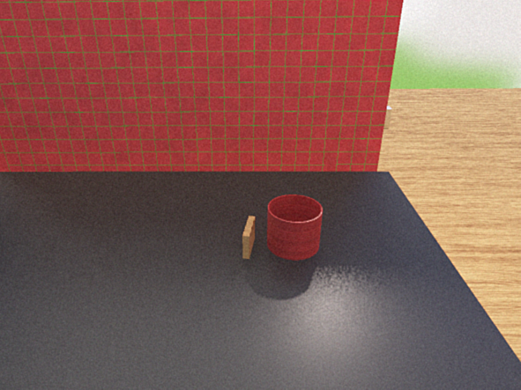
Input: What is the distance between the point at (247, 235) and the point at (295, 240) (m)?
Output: ~0.10 m.
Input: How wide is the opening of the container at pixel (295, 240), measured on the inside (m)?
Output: ~0.11 m.
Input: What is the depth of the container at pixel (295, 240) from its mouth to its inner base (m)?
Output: ~0.09 m.
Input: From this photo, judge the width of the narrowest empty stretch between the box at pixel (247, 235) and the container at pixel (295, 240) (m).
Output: ~0.03 m.
